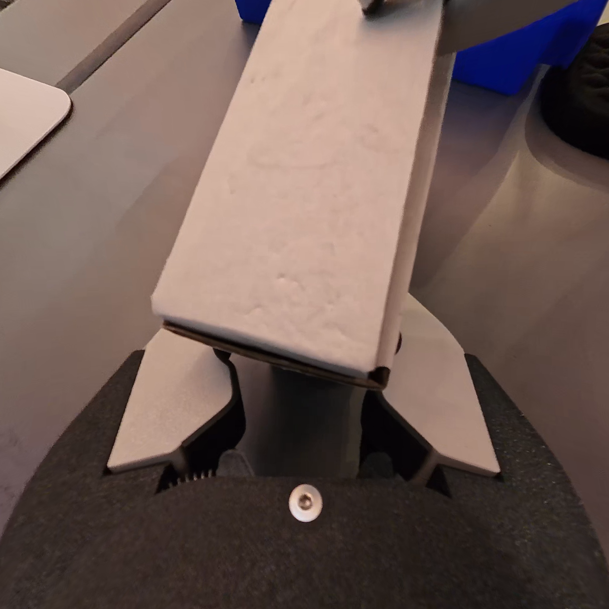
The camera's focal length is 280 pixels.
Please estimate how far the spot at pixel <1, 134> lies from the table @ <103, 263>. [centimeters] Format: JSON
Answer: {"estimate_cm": 17.2}
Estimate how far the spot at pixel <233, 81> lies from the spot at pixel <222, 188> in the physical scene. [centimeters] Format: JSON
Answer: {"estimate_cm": 25.5}
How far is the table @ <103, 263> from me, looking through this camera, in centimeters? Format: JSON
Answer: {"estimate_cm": 19.4}
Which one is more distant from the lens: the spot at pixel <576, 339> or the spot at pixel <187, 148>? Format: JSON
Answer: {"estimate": "spot at pixel <187, 148>"}
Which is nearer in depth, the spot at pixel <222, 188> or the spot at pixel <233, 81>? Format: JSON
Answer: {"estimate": "spot at pixel <222, 188>"}
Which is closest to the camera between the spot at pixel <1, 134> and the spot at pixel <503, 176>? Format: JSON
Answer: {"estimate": "spot at pixel <503, 176>"}
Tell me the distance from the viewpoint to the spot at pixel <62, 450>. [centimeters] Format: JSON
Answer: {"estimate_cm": 6.1}
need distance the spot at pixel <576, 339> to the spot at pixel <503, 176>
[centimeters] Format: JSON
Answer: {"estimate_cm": 11.7}
